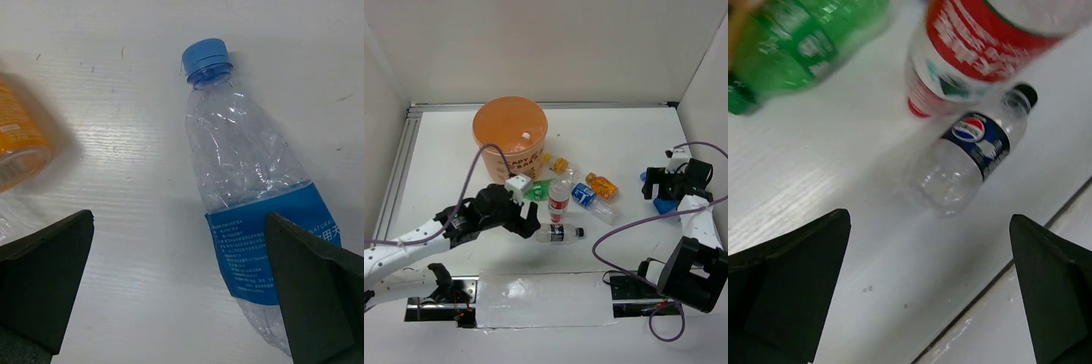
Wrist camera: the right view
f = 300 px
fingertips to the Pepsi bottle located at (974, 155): 0.104m
